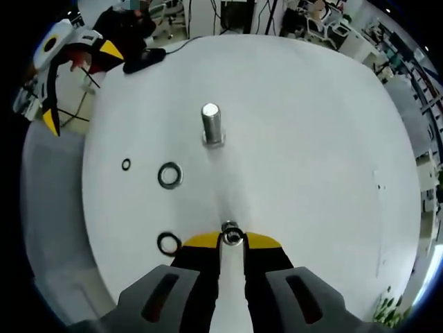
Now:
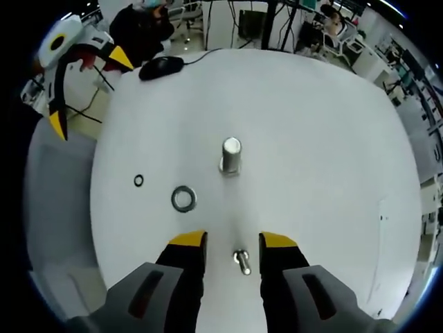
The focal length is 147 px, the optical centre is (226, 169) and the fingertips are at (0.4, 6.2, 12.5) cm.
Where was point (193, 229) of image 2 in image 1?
[182, 207]
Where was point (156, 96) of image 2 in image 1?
[140, 86]
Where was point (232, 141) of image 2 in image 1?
[211, 106]
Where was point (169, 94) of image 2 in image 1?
[153, 82]
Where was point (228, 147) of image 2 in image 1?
[207, 111]
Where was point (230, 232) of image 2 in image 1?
[218, 203]
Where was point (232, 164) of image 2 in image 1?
[215, 132]
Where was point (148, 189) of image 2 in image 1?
[135, 172]
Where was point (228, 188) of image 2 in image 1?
[213, 159]
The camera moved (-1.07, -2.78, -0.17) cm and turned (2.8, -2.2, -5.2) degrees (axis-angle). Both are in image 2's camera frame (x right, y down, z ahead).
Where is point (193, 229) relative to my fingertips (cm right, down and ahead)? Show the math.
Match in image 1: (182, 207)
Lens distortion: too large to triangulate
Estimated depth ≈ 17.2 cm
Right of the camera ≈ -4.1 cm
Down from the camera ≈ 7.5 cm
From the fingertips = (right, down, depth) - fingertips = (-4.1, 7.5, 17.2) - (0.4, 6.2, 12.5) = (-4.5, 1.3, 4.7) cm
Between the fingers? no
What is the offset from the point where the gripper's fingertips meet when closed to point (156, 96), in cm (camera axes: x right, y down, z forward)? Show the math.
Match in image 1: (140, 86)
Lens distortion: too large to triangulate
Estimated depth ≈ 23.5 cm
Right of the camera ≈ -13.5 cm
Down from the camera ≈ -14.1 cm
From the fingertips = (right, down, depth) - fingertips = (-13.5, -14.1, 23.5) - (0.4, 6.2, 12.5) = (-13.9, -20.3, 11.0) cm
Between the fingers? no
